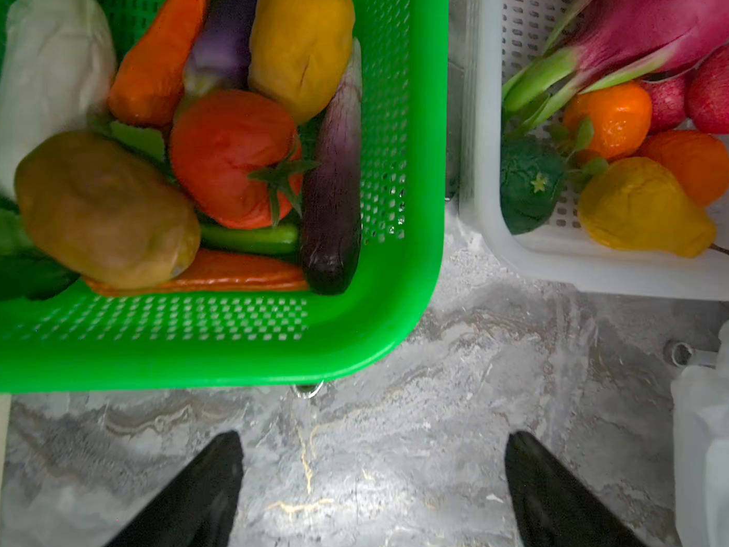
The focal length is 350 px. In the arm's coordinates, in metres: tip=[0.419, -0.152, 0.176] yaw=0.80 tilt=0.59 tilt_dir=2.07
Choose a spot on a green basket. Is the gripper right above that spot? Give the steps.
Green basket: pixel (209, 361)
Where the gripper would land: (343, 385)
Gap right in the image ≈ -0.059 m
Gap up in the image ≈ 0.013 m
Image right, in the arm's axes = (cos(yaw), sin(yaw)) = (cos(0.80), sin(0.80)) = (0.697, 0.717)
Image up, in the arm's axes = (-sin(yaw), cos(yaw)) = (-0.717, 0.697)
Move = gap right × image right + gap up × image up = -0.059 × (0.697, 0.717) + 0.013 × (-0.717, 0.697) = (-0.050, -0.033) m
Target = tip + move = (0.419, -0.152) + (-0.050, -0.033) = (0.369, -0.185) m
Length of the move = √((-0.050)² + (-0.033)²) = 0.060 m
Lined up (within 0.02 m)? 0.060 ≥ 0.02, so no
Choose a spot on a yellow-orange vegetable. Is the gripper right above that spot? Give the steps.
Yellow-orange vegetable: pixel (300, 44)
Where the gripper would land: (343, 385)
Gap right in the image ≈ -0.022 m
Gap up in the image ≈ 0.171 m
Image right, in the arm's axes = (cos(yaw), sin(yaw)) = (cos(0.80), sin(0.80)) = (0.697, 0.717)
Image up, in the arm's axes = (-sin(yaw), cos(yaw)) = (-0.717, 0.697)
Move = gap right × image right + gap up × image up = -0.022 × (0.697, 0.717) + 0.171 × (-0.717, 0.697) = (-0.138, 0.103) m
Target = tip + move = (0.419, -0.152) + (-0.138, 0.103) = (0.281, -0.049) m
Length of the move = √((-0.138)² + 0.103²) = 0.172 m
Lined up (within 0.02 m)? 0.172 ≥ 0.02, so no
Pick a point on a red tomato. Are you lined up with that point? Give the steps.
Red tomato: pixel (233, 156)
Where the gripper would land: (343, 385)
Gap right in the image ≈ -0.054 m
Gap up in the image ≈ 0.105 m
Image right, in the arm's axes = (cos(yaw), sin(yaw)) = (cos(0.80), sin(0.80)) = (0.697, 0.717)
Image up, in the arm's axes = (-sin(yaw), cos(yaw)) = (-0.717, 0.697)
Move = gap right × image right + gap up × image up = -0.054 × (0.697, 0.717) + 0.105 × (-0.717, 0.697) = (-0.113, 0.034) m
Target = tip + move = (0.419, -0.152) + (-0.113, 0.034) = (0.306, -0.118) m
Length of the move = √((-0.113)² + 0.034²) = 0.118 m
Lined up (within 0.02 m)? 0.118 ≥ 0.02, so no
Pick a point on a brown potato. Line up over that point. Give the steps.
Brown potato: pixel (103, 208)
Where the gripper would land: (343, 385)
Gap right in the image ≈ -0.106 m
Gap up in the image ≈ 0.077 m
Image right, in the arm's axes = (cos(yaw), sin(yaw)) = (cos(0.80), sin(0.80)) = (0.697, 0.717)
Image up, in the arm's axes = (-sin(yaw), cos(yaw)) = (-0.717, 0.697)
Move = gap right × image right + gap up × image up = -0.106 × (0.697, 0.717) + 0.077 × (-0.717, 0.697) = (-0.129, -0.022) m
Target = tip + move = (0.419, -0.152) + (-0.129, -0.022) = (0.290, -0.174) m
Length of the move = √((-0.129)² + (-0.022)²) = 0.131 m
Lined up already (within 0.02 m)? 0.131 ≥ 0.02, so no
